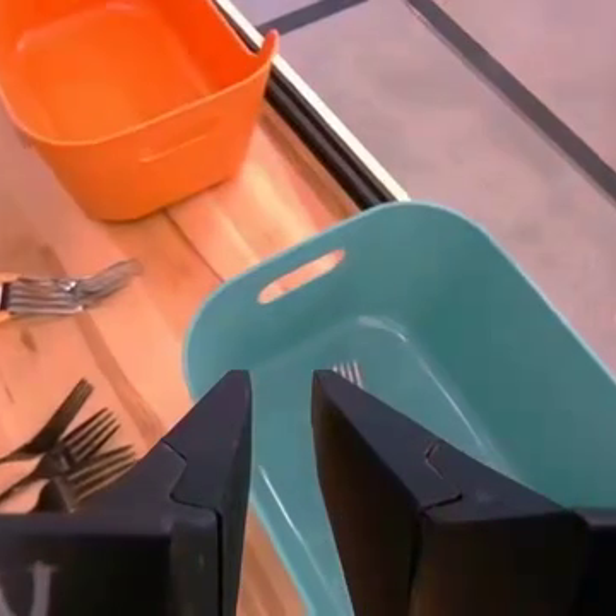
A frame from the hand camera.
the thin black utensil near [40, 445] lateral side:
left
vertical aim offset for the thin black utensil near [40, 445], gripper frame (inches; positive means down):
6.5
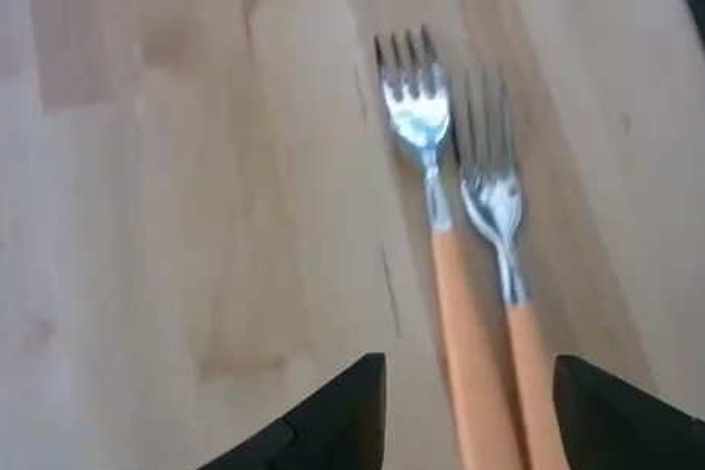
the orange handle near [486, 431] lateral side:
right
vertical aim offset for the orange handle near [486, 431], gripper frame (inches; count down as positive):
2.1
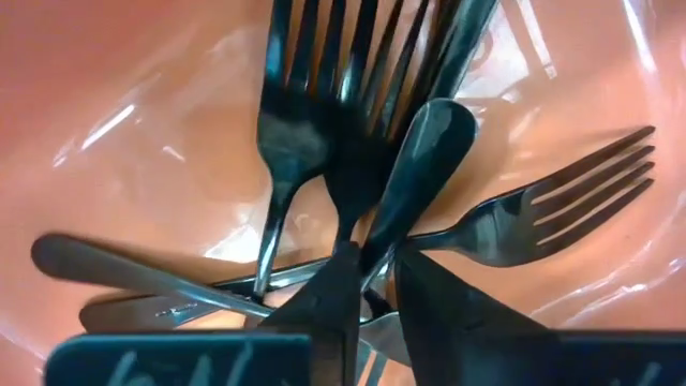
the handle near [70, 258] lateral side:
left
